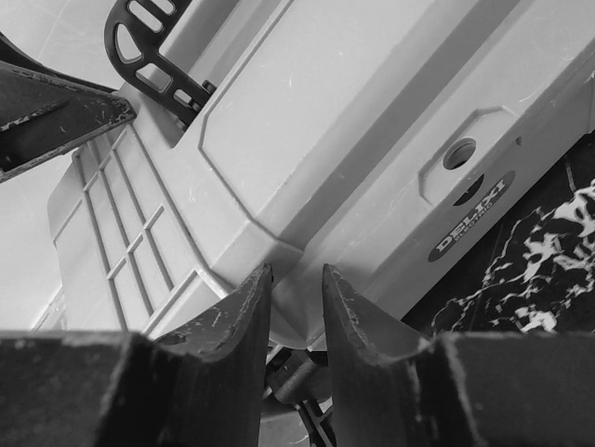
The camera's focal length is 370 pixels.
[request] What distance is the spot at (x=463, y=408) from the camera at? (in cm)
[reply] around 3.1 cm
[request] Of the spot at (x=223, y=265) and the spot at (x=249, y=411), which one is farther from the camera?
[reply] the spot at (x=223, y=265)
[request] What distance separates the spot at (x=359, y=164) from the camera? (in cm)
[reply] around 14.2 cm
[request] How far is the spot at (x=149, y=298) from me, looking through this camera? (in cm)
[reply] around 17.5 cm
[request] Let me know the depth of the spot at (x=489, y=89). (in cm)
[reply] around 12.7 cm
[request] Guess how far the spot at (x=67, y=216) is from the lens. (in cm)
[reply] around 25.1 cm
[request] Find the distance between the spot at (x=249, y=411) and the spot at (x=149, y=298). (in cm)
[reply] around 10.8 cm
